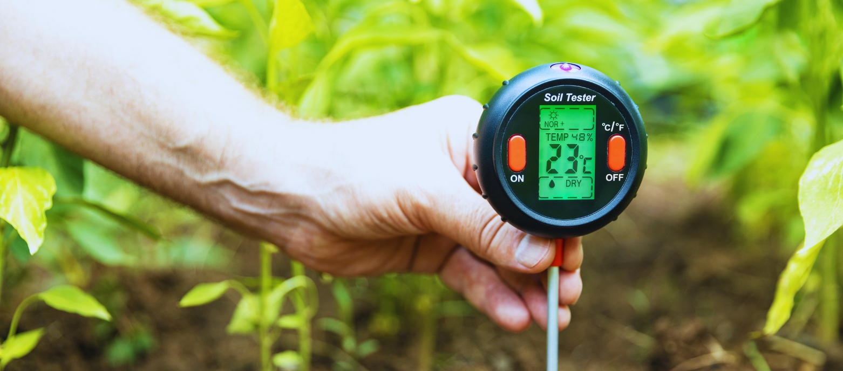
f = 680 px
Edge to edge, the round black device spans 6.6 centimeters.
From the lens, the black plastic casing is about 25.3 centimeters away.
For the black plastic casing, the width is 6.5 centimeters.
